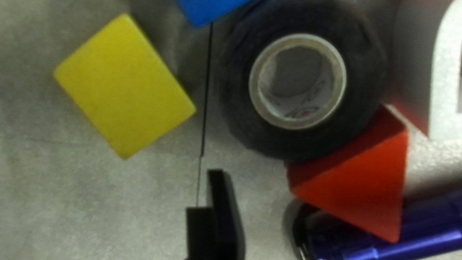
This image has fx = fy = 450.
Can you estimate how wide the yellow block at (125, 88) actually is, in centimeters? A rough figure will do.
3 cm or so.
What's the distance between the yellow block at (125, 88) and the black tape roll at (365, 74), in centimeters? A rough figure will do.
Approximately 8 cm.
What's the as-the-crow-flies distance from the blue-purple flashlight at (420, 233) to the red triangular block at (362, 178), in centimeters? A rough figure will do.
My estimate is 5 cm.
